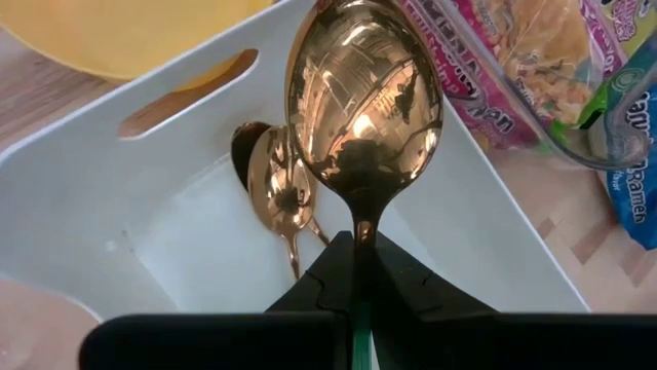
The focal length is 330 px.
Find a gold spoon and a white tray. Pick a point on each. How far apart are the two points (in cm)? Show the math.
Gold spoon: pixel (281, 181), depth ≈ 15.4 cm
White tray: pixel (133, 232), depth ≈ 15.1 cm
Gap in the image plane ≈ 7.1 cm
Depth gap = 15.4 − 15.1 = 0.3 cm
Total distance = √(gap in the image plane² + depth gap²) = √(7.1² + 0.3²) = 7.1 cm
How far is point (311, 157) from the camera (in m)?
0.092
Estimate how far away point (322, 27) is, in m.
0.091
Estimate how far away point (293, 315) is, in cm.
3.5
